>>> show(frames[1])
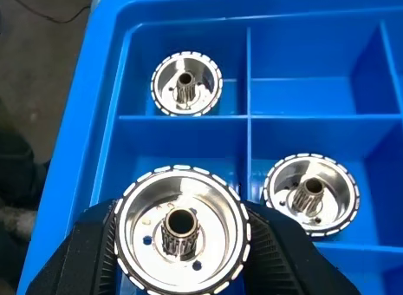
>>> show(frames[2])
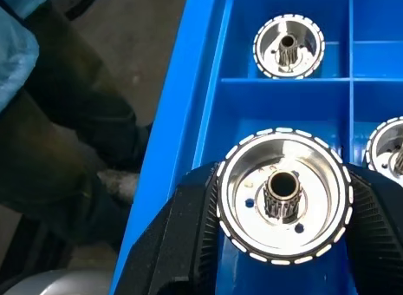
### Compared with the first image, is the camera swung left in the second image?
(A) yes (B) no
A

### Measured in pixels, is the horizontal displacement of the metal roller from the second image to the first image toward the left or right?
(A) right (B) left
B

